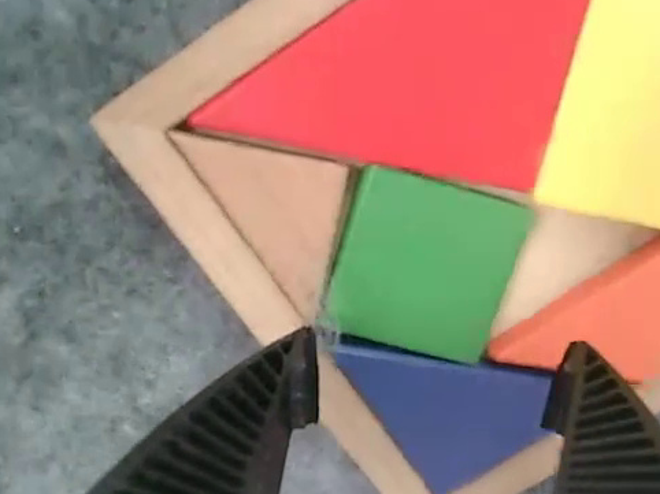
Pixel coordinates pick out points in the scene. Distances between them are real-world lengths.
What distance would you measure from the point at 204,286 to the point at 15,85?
0.054 meters

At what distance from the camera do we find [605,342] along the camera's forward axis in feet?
0.432

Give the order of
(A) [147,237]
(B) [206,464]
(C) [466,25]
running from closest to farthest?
(B) [206,464] → (C) [466,25] → (A) [147,237]

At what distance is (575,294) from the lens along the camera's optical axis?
132 millimetres

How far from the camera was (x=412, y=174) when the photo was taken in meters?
0.120

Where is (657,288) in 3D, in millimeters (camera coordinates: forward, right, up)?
(128, 70, -9)

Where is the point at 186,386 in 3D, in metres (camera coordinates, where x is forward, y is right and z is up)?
(0.143, -0.032, -0.032)

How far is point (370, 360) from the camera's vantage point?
0.131 metres

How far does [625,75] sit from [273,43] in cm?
6.7

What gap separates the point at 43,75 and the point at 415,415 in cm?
10.3

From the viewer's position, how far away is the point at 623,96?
11.6cm

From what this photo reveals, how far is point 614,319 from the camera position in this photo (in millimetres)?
130

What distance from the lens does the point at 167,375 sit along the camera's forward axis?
142mm

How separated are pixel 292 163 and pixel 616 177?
0.212 feet

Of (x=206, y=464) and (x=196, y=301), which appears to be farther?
(x=196, y=301)

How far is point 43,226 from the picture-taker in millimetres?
133

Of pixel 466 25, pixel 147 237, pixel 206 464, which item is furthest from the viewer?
pixel 147 237

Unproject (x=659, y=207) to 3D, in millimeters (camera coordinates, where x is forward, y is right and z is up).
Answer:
(122, 67, 8)

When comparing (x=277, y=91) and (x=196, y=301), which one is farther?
(x=196, y=301)

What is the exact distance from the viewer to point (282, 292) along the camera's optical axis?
5.04 inches

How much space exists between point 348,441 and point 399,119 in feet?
0.232

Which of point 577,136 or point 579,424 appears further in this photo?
point 577,136
